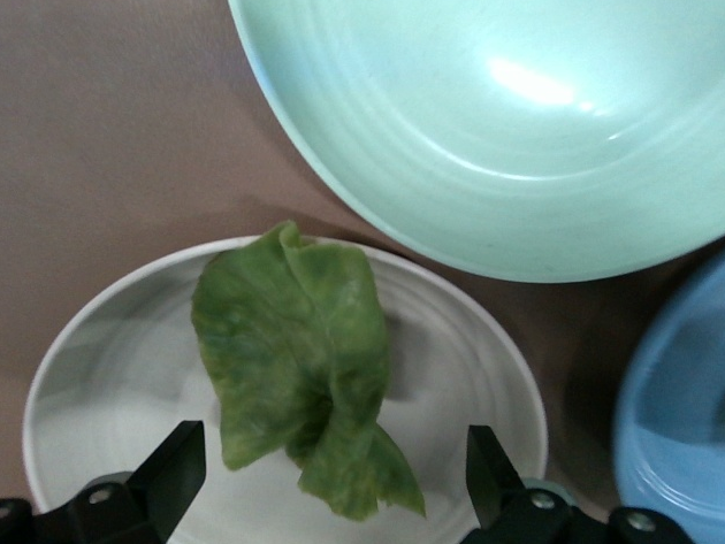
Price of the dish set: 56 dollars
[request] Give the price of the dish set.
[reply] 56 dollars
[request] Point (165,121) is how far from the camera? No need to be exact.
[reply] Roughly 151 mm.
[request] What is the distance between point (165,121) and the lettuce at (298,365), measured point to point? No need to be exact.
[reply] About 95 mm, straight-line.
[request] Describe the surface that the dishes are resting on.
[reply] The dishes rest on a plain brown surface.
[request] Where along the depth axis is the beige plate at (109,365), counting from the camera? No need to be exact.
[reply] I'd estimate 167 mm.
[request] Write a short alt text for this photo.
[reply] Leafy green on a white plate between gripper fingers
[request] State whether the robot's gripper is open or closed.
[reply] The gripper is open, with its two black fingers spread apart.
